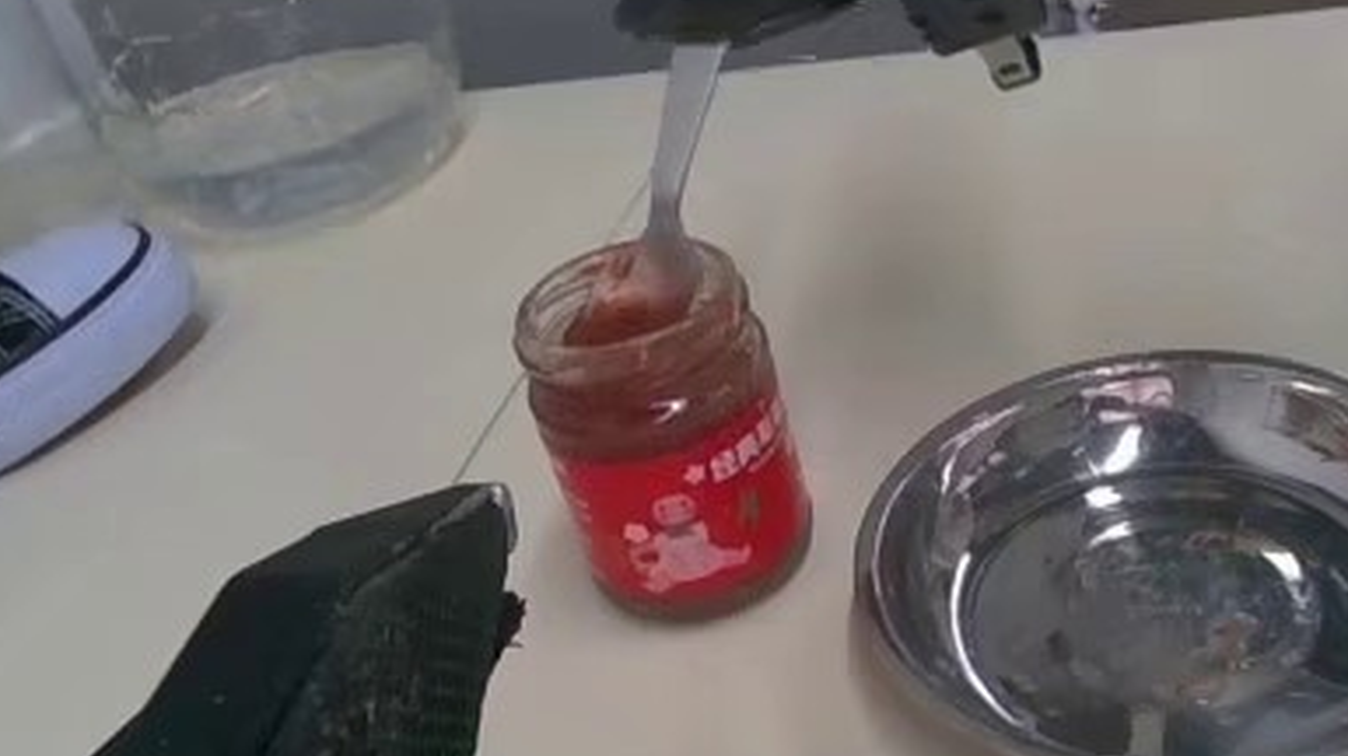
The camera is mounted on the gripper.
To place the jam jar at the round shallow steel dish near (x=1178, y=572), which direction across the image would it travel, left or right?
Answer: Right
Does the jam jar span less than 27 mm in width?
Answer: No
To place the round shallow steel dish near (x=1178, y=572) at the jam jar, would a person move it down or up in the picture?
Answer: Up
